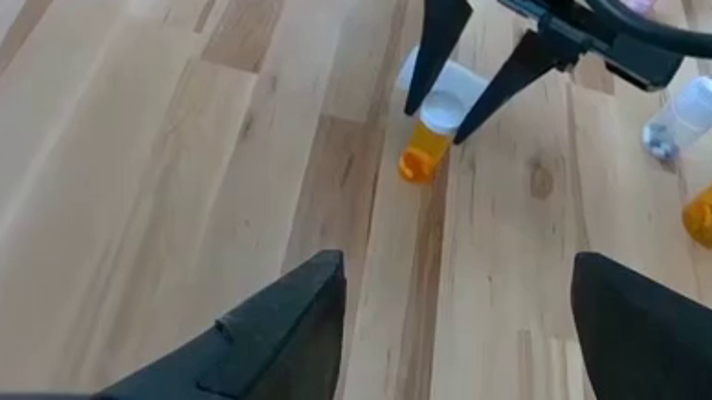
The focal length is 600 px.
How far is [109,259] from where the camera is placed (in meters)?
0.31

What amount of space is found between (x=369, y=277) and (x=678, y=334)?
266 mm

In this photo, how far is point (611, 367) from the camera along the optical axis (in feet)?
0.29

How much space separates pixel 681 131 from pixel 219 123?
0.32 metres

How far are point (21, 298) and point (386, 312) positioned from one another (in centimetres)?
17.6

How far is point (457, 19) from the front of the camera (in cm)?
30.5

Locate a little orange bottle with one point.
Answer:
[426, 149]

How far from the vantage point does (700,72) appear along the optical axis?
1.591 feet

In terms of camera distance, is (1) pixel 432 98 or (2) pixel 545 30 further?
(1) pixel 432 98

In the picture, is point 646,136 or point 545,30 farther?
point 646,136

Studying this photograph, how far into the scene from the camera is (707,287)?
37.4 centimetres

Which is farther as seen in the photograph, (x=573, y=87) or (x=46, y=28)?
(x=573, y=87)

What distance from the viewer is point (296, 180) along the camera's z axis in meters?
0.35

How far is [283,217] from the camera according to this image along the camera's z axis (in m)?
0.34

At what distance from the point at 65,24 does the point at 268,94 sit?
130 millimetres

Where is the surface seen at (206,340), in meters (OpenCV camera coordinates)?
(-0.018, 0.017, 0.073)

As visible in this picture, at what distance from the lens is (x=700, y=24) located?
20.62 inches

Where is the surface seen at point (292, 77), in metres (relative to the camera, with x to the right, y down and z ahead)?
(-0.040, -0.080, 0.393)
